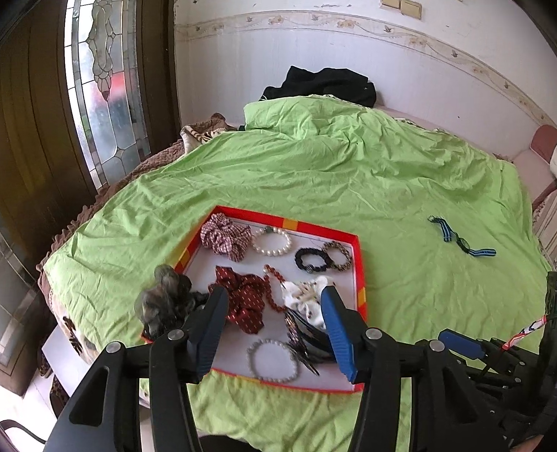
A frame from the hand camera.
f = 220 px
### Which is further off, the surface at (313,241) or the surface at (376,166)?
The surface at (376,166).

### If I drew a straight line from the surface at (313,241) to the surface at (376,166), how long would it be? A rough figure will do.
About 0.38 m.

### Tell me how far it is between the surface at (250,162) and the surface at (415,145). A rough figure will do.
About 0.50 m.

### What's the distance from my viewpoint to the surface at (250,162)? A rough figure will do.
About 0.57 m.

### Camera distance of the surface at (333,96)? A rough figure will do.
About 0.64 m.

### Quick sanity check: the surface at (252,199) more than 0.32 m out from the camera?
Yes.

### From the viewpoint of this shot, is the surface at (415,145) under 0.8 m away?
Yes.

